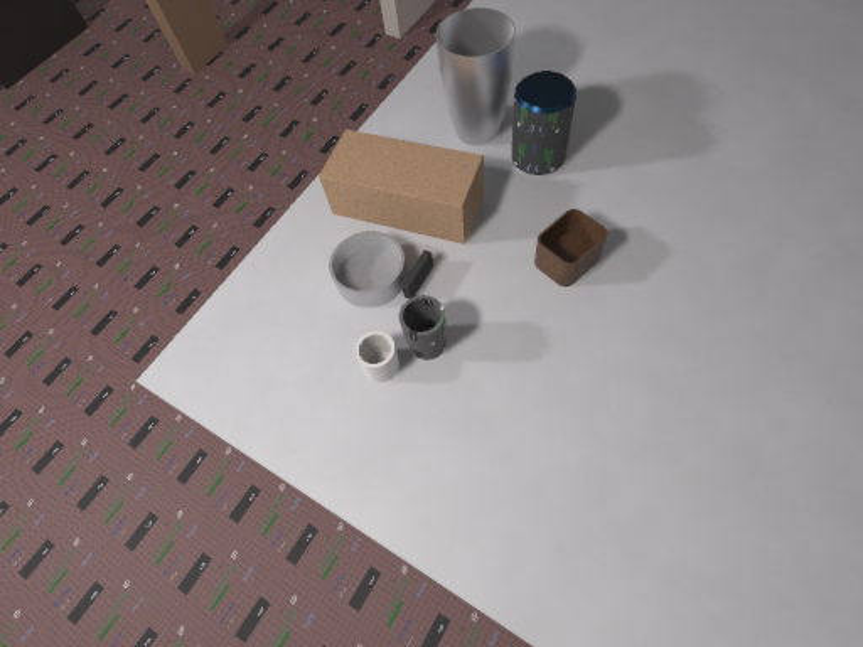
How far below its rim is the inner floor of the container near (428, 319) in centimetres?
6 cm
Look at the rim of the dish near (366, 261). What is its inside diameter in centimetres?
8 cm
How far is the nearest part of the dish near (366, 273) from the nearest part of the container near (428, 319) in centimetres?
5 cm
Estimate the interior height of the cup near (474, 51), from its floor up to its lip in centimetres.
14 cm
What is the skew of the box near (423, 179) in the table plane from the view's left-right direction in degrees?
20 deg
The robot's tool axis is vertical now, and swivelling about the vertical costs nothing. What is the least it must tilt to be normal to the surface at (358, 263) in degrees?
1 deg
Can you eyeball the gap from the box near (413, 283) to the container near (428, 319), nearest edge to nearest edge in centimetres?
4 cm
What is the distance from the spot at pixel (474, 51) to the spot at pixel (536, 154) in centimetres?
17 cm
